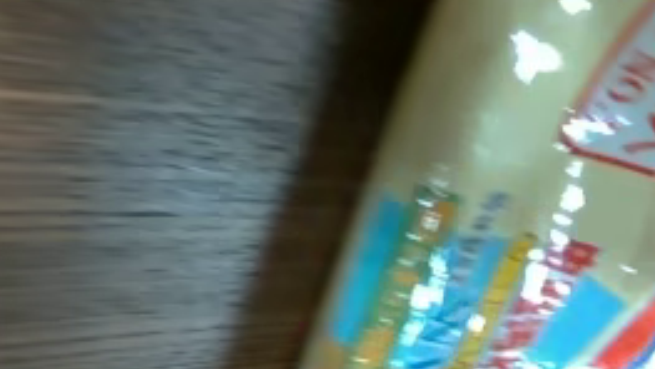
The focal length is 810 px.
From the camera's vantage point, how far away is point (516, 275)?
10.5 cm

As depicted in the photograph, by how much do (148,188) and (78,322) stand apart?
0.022m

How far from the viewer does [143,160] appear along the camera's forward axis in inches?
3.42

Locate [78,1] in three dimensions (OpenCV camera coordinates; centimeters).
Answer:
(-2.2, -1.6, 7.1)

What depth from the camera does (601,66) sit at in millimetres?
88

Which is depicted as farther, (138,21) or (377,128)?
(377,128)

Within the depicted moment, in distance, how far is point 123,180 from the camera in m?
0.087

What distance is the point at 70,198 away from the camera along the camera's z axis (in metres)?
0.086

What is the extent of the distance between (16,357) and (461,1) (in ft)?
0.220

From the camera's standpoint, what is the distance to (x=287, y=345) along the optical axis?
12.4 cm

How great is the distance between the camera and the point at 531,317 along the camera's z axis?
111mm

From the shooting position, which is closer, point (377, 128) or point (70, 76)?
point (70, 76)

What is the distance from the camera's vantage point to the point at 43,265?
9.0 cm

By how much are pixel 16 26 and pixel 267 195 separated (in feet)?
0.129

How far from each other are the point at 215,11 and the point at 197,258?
0.035 metres

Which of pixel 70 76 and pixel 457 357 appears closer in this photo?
pixel 70 76

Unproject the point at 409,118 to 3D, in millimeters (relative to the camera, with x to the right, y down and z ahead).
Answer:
(9, -8, 95)

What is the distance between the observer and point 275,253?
0.108 m

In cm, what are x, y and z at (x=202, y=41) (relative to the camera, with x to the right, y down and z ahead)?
(-1.2, -1.4, 8.0)

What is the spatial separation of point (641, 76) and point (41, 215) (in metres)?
0.067

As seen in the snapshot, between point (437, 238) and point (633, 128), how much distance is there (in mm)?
26
